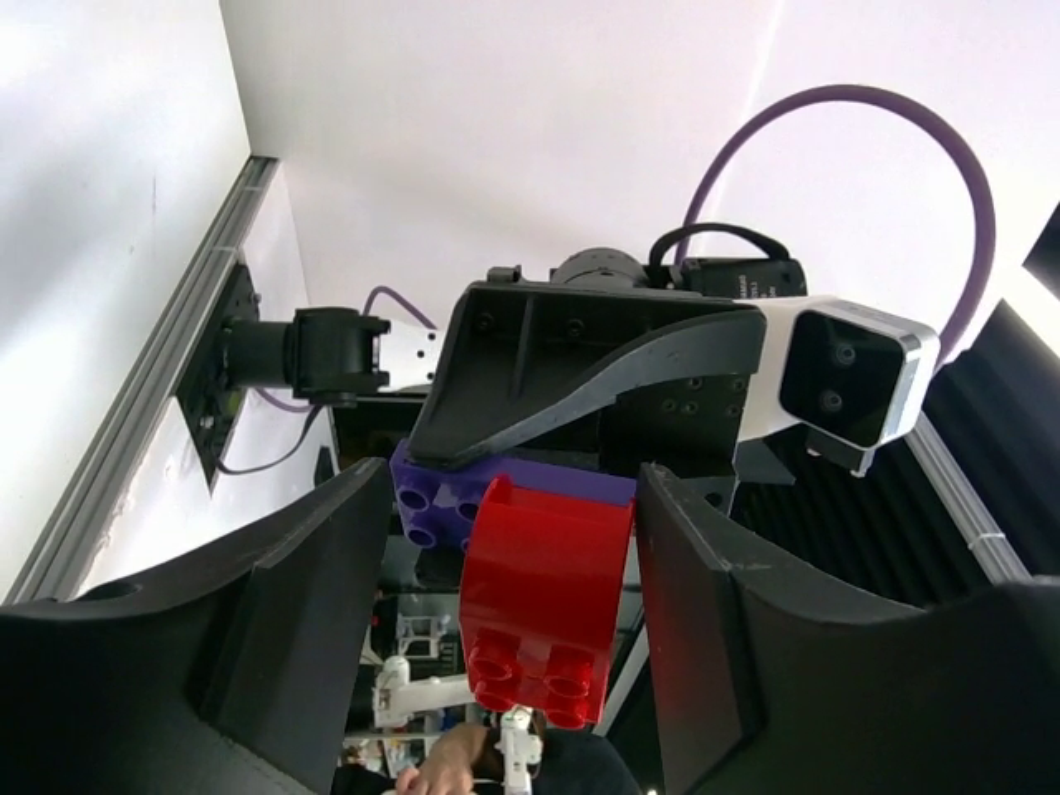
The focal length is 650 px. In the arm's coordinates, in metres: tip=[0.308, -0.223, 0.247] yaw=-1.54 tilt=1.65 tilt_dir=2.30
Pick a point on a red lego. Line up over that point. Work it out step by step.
Red lego: pixel (547, 554)
Spot straight below the gripper: (503, 476)
Offset right in the picture ≈ 0.020 m
Offset up in the picture ≈ 0.009 m, after correcting for the viewing angle (in raw pixels, the point is below the landing spot)
Picture right, in the arm's axes = (cos(yaw), sin(yaw)) = (cos(-1.54), sin(-1.54)) = (0.031, -1.000)
Picture up, in the arm's axes = (-sin(yaw), cos(yaw)) = (1.000, 0.031)
Move = offset right · picture right + offset up · picture up = 0.020 · (0.031, -1.000) + 0.009 · (1.000, 0.031) = (0.010, -0.020) m
Target = tip + move = (0.308, -0.223) + (0.010, -0.020) = (0.318, -0.243) m
Length of the move = √(0.010² + (-0.020)²) = 0.022 m
Already lined up (within 0.02 m)? 0.022 ≥ 0.02, so no
